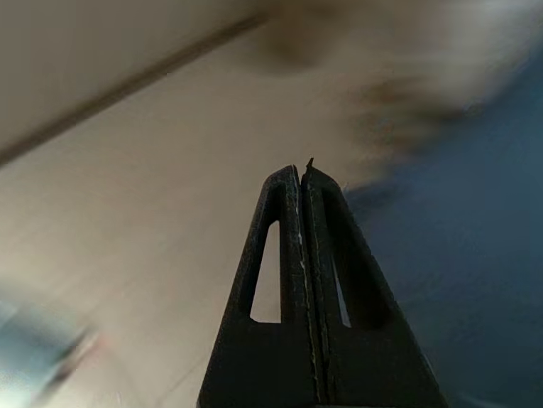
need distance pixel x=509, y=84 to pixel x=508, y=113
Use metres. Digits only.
0.026
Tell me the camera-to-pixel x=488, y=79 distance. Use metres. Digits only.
0.397
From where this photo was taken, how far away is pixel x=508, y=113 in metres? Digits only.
0.372
